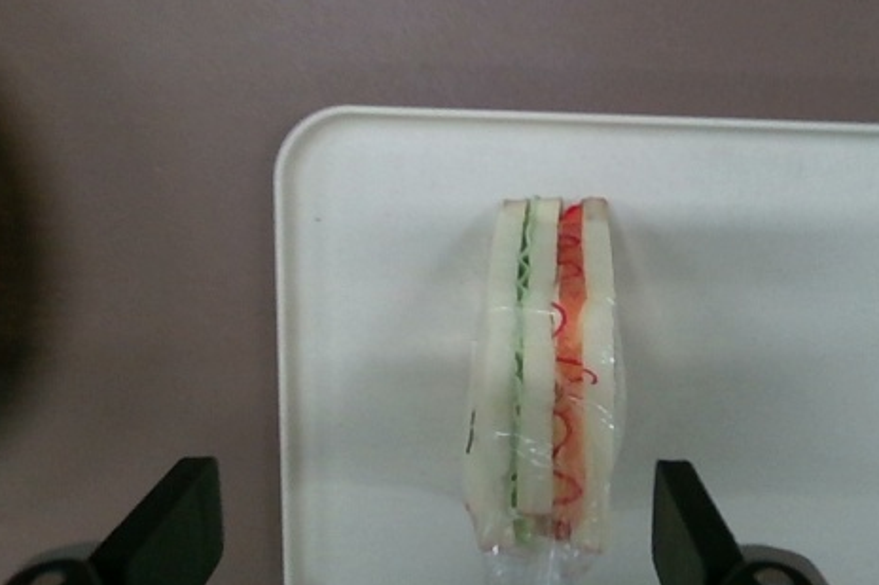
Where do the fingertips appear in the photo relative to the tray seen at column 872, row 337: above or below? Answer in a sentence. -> In the photo, the fingertips are below the tray seen at column 872, row 337.
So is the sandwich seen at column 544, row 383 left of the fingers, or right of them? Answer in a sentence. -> For alignment with the sandwich seen at column 544, row 383, the direction of travel is right.
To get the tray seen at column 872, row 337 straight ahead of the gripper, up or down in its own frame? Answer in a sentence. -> In the tool frame, pointing straight at the tray seen at column 872, row 337 requires the gripper to move down.
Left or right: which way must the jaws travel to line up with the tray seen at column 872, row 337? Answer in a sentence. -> For alignment with the tray seen at column 872, row 337, the direction of travel is right.
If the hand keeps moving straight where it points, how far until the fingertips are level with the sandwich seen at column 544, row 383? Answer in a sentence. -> For the fingertips to be even with the sandwich seen at column 544, row 383, the arm must advance 10.3 cm.
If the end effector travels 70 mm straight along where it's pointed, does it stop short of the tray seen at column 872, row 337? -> Yes.
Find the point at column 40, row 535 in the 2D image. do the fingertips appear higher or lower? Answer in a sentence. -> In the 2D image, the fingertips appear higher than the point at column 40, row 535.
